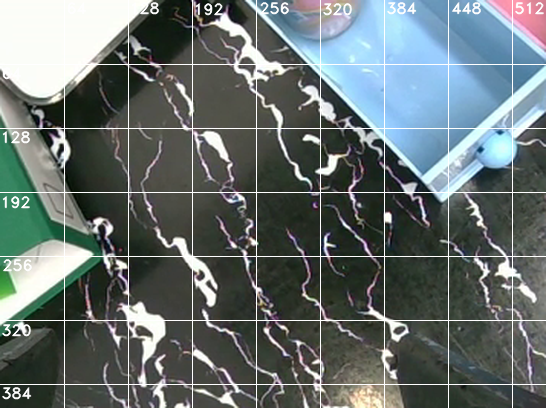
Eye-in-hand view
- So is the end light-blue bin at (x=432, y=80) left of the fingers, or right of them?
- right
